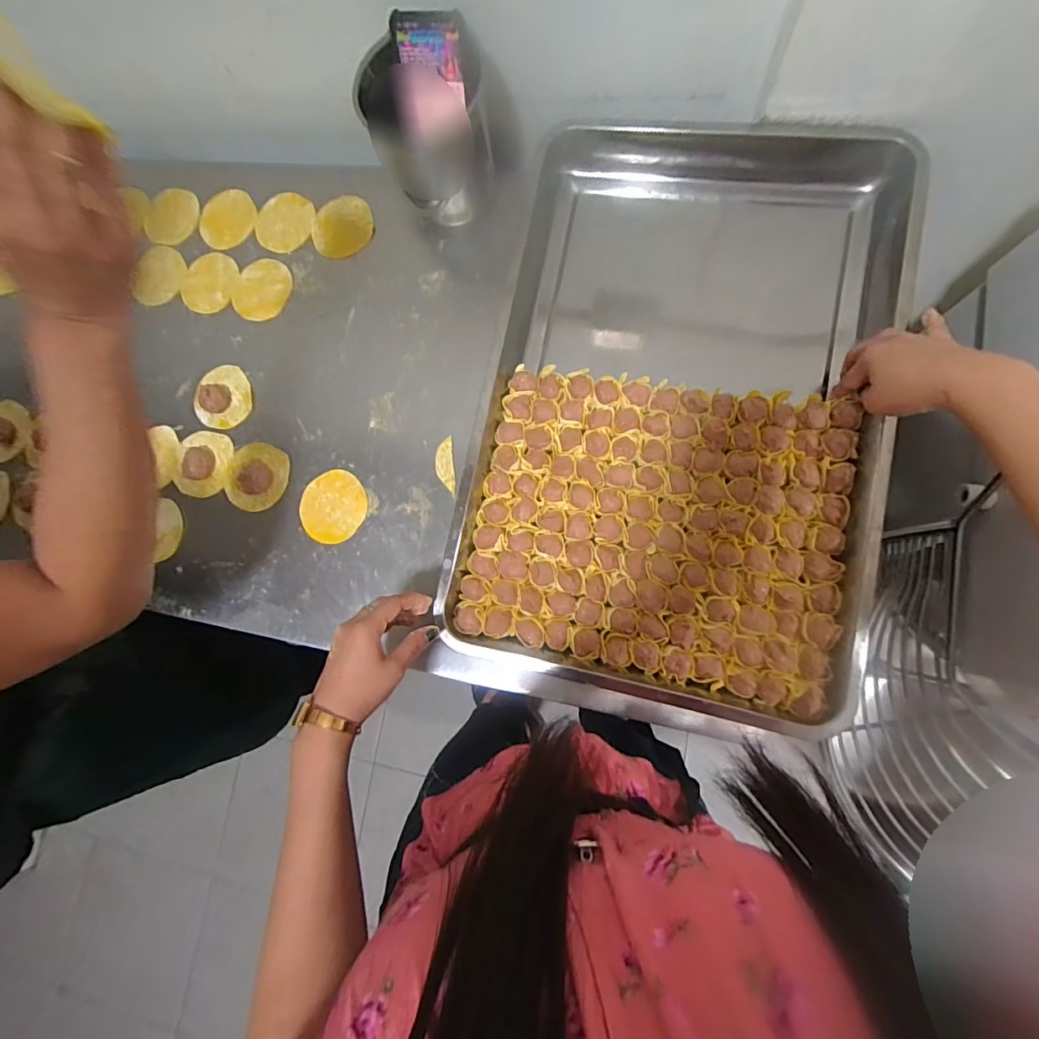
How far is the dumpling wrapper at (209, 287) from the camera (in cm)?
64.2
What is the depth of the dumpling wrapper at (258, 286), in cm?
62.8
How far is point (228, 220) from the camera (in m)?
0.646
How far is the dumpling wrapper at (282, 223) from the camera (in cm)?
63.5
